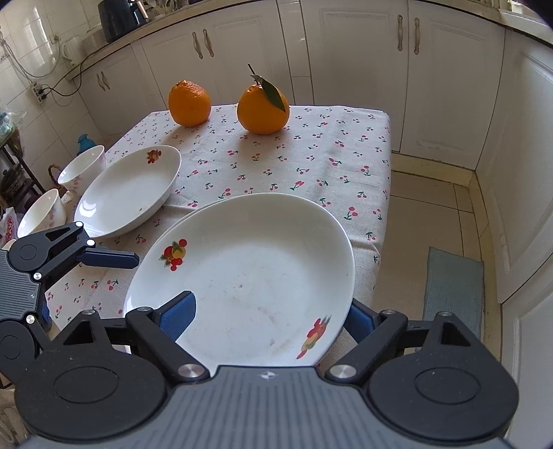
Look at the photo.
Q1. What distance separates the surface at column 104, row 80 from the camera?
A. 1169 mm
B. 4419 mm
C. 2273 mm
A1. A

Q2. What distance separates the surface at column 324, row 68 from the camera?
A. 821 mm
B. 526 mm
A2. A

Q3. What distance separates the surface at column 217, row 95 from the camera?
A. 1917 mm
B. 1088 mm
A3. B

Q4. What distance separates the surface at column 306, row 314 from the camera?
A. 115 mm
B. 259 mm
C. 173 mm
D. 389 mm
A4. C

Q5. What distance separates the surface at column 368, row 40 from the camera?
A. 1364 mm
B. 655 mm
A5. B

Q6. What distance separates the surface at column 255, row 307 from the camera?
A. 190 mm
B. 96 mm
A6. A

